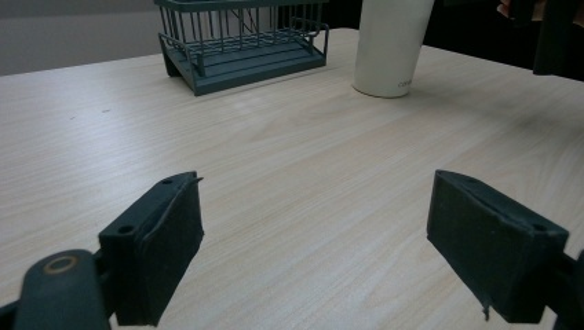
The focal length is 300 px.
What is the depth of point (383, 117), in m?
0.342
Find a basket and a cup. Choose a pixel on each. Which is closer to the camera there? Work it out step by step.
Basket: at (236, 43), depth ≈ 46.7 cm
Cup: at (394, 18), depth ≈ 33.6 cm
Comparison: 33.6 < 46.7
Closer: cup
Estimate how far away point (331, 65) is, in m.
0.502
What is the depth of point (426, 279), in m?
0.169
